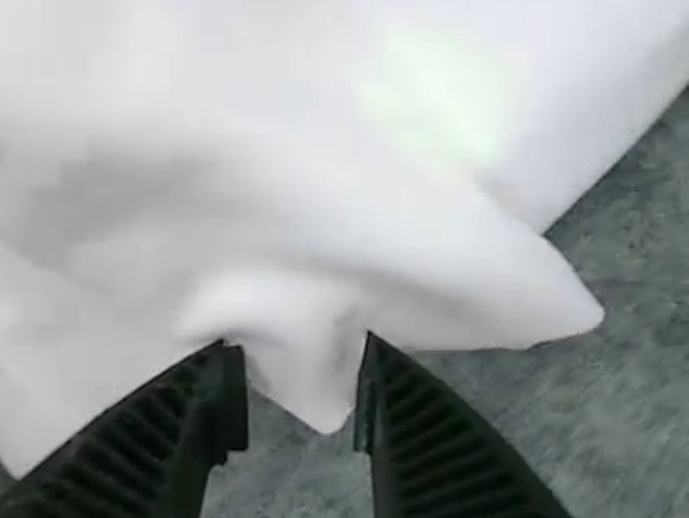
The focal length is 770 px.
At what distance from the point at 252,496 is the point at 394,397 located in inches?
2.58

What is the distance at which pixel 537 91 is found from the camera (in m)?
0.128

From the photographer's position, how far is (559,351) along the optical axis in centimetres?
15.5

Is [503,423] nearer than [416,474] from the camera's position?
No

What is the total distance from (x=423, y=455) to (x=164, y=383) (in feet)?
0.135

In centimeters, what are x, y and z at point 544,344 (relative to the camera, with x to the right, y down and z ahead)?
(3.9, 1.7, 15.5)

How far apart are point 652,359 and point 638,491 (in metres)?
0.032

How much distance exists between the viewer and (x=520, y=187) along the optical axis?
0.134 m

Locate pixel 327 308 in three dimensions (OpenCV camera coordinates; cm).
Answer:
(-0.3, 0.9, 13.7)

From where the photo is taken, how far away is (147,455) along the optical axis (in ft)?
0.332

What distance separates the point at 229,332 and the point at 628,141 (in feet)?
0.252

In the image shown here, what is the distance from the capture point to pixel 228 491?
168 millimetres

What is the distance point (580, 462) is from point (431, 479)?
0.078m

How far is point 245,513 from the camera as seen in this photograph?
170 mm

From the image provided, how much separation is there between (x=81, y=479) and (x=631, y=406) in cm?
11.1

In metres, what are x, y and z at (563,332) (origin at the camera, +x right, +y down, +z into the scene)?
(0.038, 0.013, 0.139)

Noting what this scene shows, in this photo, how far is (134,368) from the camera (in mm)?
146

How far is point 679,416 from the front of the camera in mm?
161

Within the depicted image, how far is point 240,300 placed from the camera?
0.136 m

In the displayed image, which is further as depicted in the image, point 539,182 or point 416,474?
point 539,182
